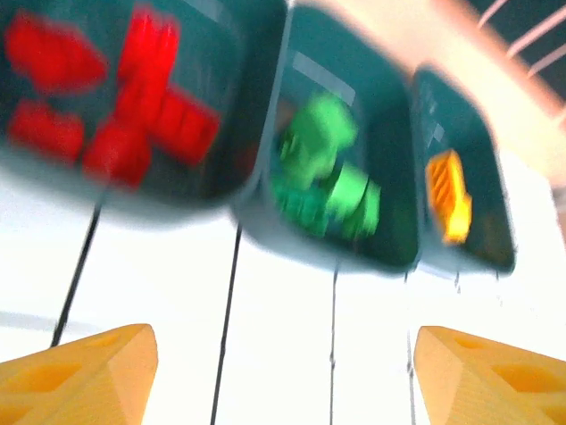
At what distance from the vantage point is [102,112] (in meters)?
0.240

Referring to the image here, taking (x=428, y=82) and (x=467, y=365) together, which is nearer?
(x=467, y=365)

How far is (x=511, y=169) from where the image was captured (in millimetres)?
649

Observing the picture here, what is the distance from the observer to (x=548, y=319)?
21.51 inches

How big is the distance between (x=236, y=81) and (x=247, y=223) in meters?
0.136

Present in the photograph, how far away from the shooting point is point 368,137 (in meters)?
0.398

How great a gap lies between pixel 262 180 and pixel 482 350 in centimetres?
16.2

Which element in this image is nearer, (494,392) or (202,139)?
(494,392)

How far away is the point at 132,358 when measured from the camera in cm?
8.0

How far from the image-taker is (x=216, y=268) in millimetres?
256

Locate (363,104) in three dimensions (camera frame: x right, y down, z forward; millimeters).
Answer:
(92, -123, 402)

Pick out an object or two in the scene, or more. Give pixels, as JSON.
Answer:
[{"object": "containers", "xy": [371, 259]}]

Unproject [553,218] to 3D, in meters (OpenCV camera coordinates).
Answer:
(0.538, 0.012, 0.700)

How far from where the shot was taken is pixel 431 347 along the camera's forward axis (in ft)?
0.279

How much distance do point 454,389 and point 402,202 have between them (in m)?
0.270

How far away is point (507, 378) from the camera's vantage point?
7.0 centimetres

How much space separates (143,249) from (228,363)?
0.097 meters

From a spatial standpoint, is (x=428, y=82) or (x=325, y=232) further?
(x=428, y=82)
